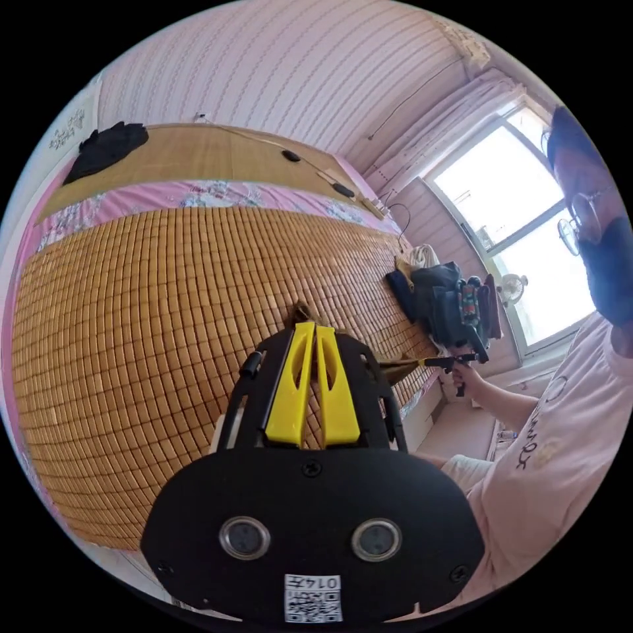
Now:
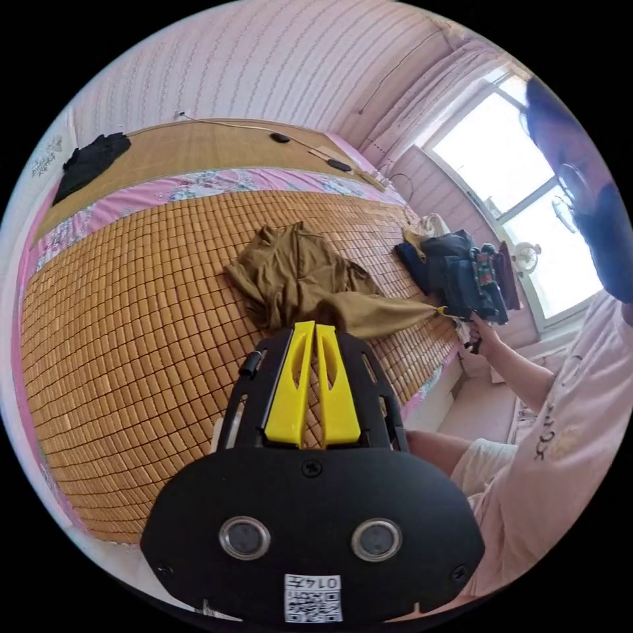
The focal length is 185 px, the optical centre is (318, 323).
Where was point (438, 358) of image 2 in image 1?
[418, 382]
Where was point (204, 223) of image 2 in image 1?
[212, 234]
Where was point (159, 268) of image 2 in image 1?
[163, 273]
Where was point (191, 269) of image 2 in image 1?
[195, 279]
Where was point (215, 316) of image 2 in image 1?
[214, 328]
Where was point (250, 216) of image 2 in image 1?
[256, 233]
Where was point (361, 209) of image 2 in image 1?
[358, 236]
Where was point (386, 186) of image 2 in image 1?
[384, 214]
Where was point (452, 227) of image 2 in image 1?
[442, 259]
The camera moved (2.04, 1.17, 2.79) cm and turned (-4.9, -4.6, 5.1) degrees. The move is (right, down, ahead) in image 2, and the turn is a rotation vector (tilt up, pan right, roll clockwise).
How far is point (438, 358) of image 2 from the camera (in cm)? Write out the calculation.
Same point in image 1: (418, 382)
Lens distortion: too large to triangulate
Depth ≈ 58.7 cm
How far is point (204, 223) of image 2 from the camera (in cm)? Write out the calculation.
Same point in image 1: (212, 234)
Lens distortion: too large to triangulate
Depth ≈ 38.7 cm
